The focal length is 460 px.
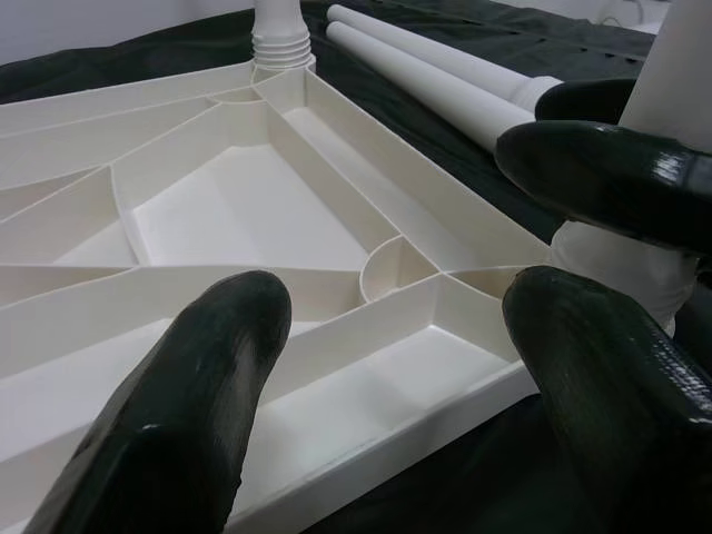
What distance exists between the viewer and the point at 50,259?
0.23 meters

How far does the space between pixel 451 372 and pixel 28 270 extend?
0.18 m

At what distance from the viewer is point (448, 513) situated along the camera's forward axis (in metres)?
0.15

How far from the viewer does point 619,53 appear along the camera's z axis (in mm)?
482

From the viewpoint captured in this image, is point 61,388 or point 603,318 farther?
point 61,388

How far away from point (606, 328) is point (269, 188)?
0.26 metres

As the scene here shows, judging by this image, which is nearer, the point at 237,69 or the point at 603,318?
the point at 603,318

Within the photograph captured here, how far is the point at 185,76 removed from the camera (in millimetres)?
333

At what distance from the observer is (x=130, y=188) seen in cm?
26.6

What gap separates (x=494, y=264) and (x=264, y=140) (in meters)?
0.20

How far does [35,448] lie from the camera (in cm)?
13.1

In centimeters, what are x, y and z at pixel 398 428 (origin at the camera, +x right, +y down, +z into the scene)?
(1.2, 5.2, 14.2)

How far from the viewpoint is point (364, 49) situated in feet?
1.46

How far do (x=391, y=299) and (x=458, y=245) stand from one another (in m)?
0.09

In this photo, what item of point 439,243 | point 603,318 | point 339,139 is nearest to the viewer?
point 603,318

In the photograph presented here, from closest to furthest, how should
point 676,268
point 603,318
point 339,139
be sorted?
point 603,318 → point 676,268 → point 339,139

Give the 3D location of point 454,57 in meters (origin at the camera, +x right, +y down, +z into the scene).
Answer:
(0.083, -0.183, 0.394)

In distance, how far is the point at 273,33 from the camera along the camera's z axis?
359mm

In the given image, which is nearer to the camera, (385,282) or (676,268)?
(676,268)

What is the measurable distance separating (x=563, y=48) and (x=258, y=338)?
21.02 inches

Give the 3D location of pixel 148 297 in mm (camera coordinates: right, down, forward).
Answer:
(-91, 14, 192)

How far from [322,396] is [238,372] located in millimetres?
100

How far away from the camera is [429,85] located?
37.0 cm
